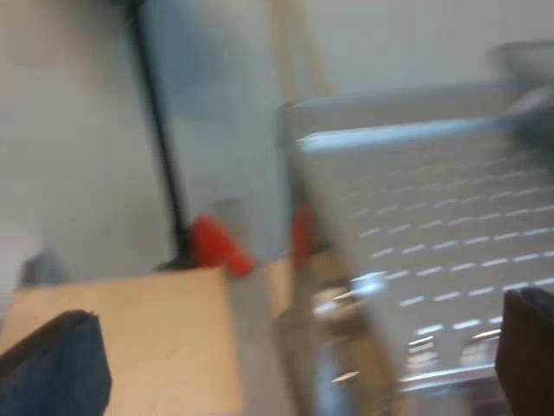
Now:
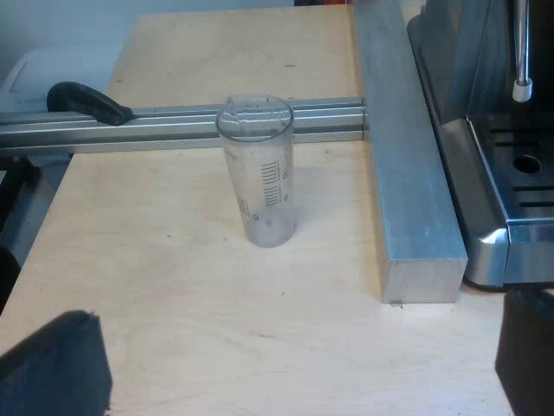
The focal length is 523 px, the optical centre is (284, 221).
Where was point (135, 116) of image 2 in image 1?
out of view
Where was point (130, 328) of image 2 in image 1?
out of view
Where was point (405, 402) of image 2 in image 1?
out of view
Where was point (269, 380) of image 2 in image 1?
out of view
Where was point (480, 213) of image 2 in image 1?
out of view
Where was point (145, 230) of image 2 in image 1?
out of view
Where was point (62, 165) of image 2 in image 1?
out of view
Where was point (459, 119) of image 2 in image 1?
out of view
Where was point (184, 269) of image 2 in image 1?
out of view
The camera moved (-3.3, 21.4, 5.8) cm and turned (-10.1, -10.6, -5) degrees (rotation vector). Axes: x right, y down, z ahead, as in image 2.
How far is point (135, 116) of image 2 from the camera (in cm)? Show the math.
Same point in image 1: out of view, so can't triangulate
Depth by eye ≈ 49.6 cm
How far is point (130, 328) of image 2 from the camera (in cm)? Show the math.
Same point in image 1: out of view, so can't triangulate
Depth by eye ≈ 37.5 cm
